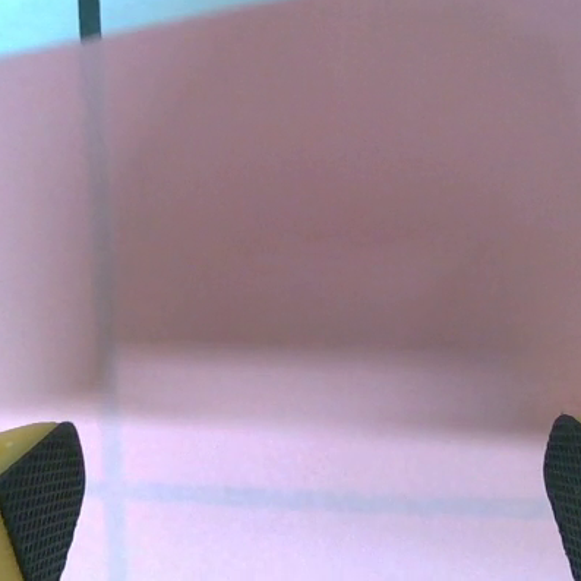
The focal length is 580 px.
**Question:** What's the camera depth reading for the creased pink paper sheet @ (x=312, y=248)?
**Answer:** roughly 104 millimeters

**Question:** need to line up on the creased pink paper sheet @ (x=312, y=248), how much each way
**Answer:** left: 0 millimeters and up: 24 millimeters

